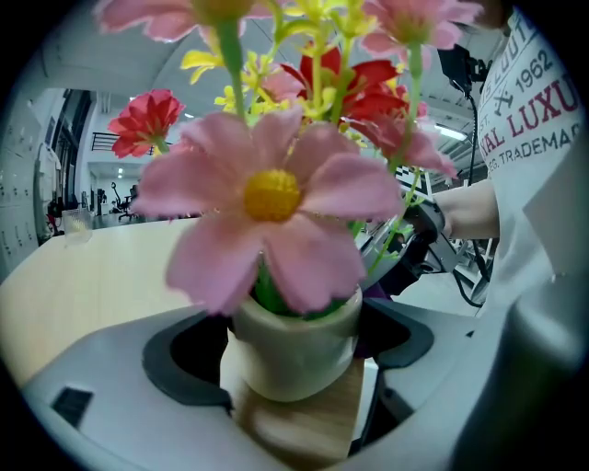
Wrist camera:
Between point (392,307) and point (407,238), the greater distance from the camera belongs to point (407,238).
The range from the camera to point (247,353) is 3.2 inches.
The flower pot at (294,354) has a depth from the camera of 2.8 inches.
